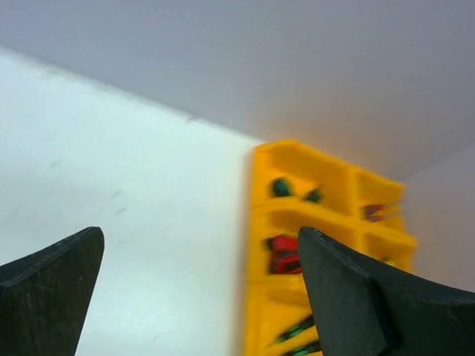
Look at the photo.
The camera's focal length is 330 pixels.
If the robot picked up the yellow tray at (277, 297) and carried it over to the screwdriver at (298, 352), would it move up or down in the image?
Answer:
Down.
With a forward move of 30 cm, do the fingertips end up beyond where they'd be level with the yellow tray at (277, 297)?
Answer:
Yes.
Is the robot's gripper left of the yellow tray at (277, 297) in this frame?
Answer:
Yes.
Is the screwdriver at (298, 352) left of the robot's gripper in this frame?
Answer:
No.
